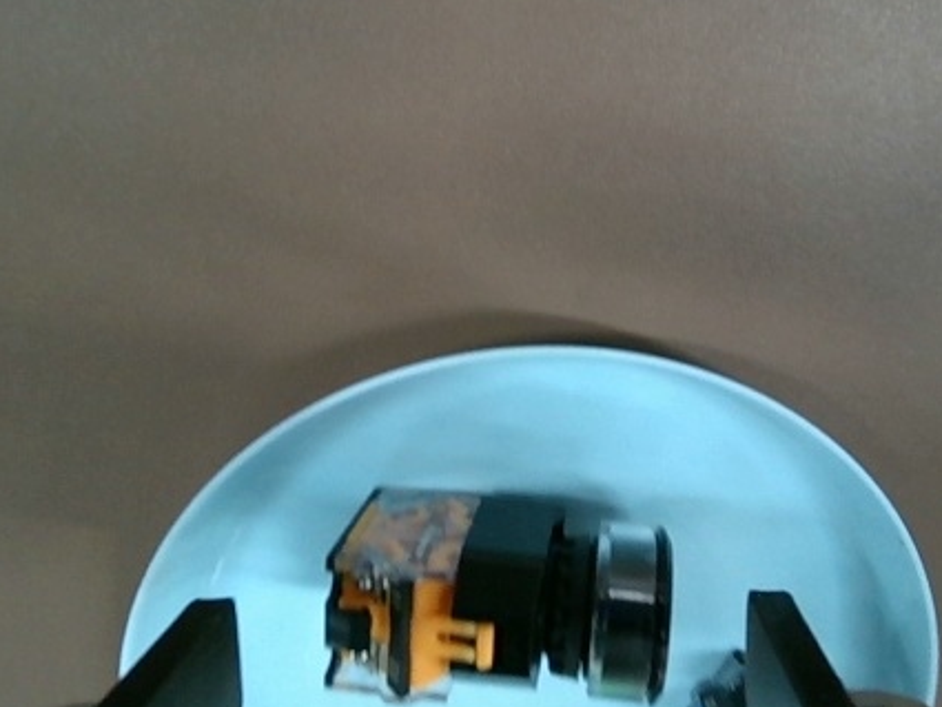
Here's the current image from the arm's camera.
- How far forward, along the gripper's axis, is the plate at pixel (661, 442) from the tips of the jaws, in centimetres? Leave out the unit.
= 2.5
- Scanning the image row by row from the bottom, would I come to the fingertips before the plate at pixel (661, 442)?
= yes
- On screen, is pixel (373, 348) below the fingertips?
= no
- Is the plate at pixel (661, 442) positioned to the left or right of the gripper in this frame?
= right
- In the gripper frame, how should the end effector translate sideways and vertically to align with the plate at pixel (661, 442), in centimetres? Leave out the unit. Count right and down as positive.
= 3.4, -2.6
